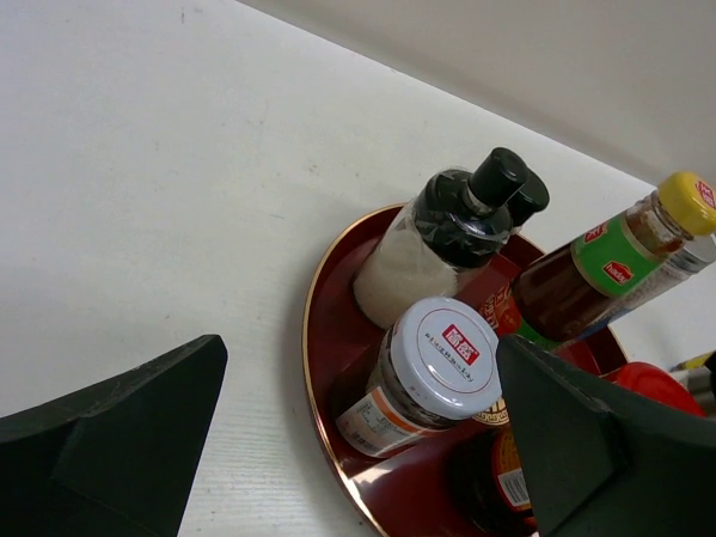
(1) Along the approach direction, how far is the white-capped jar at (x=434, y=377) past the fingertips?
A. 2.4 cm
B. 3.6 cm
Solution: A
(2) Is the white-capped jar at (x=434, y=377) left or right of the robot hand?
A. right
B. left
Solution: A
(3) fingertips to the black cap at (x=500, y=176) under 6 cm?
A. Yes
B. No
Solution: B
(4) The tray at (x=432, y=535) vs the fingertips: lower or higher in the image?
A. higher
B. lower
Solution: B
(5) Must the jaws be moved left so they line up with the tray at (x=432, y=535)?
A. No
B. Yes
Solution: A
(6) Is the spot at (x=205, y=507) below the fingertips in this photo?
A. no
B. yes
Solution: B
